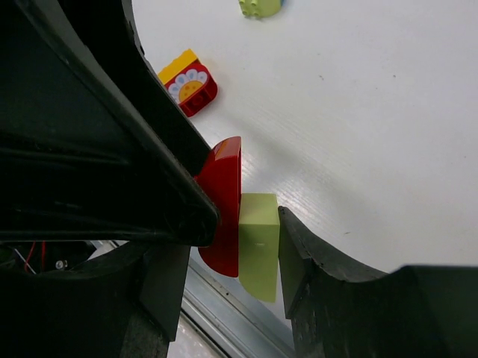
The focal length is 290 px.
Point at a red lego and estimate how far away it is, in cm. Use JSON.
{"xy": [219, 177], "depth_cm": 12.3}
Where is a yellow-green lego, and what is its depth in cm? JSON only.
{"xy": [259, 224], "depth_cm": 13.0}
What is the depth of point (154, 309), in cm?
8.7
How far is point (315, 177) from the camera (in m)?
0.312
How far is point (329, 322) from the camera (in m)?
0.060
